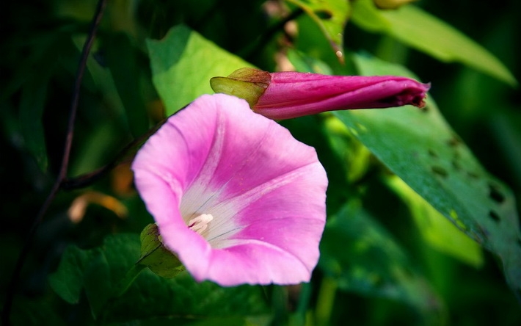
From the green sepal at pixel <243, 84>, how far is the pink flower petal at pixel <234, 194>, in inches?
1.2 inches

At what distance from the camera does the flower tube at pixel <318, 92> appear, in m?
0.230 meters

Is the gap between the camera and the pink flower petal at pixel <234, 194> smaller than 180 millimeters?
no

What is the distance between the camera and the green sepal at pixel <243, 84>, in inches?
9.3 inches

